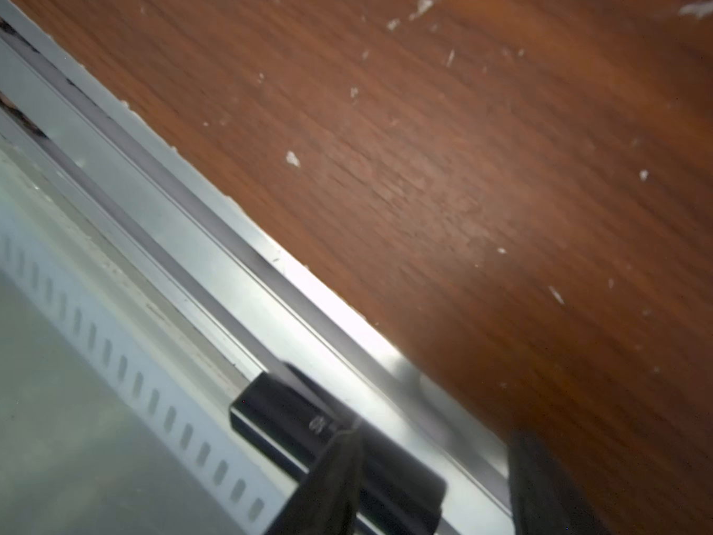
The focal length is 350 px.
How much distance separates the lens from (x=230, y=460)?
17.3cm

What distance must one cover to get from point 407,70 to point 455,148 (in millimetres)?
24

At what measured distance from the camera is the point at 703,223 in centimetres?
6.5

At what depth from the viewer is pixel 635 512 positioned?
0.09 m

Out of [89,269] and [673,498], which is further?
[89,269]

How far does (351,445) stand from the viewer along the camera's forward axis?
97mm

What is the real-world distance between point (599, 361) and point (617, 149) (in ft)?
0.16

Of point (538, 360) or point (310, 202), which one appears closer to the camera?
point (538, 360)

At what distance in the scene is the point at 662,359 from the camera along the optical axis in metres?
0.07

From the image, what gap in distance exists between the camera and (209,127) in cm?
13.4

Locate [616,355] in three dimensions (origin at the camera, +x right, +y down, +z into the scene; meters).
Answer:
(0.066, 0.021, 0.080)

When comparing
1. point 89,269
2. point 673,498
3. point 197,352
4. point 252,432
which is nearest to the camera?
point 673,498

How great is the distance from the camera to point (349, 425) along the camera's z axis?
131 mm

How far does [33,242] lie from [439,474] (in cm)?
22.9

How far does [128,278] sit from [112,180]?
41 millimetres

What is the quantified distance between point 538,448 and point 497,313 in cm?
3.2

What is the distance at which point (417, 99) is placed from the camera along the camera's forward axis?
92 mm

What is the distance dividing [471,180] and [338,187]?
0.137 feet

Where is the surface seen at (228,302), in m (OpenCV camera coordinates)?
(-0.048, 0.013, 0.151)

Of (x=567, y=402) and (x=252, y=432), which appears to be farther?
(x=252, y=432)

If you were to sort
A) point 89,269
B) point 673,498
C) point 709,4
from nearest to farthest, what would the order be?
point 709,4
point 673,498
point 89,269

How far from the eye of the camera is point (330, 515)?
0.07 metres

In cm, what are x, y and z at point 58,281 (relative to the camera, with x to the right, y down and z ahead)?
(-15.0, 0.6, 21.1)
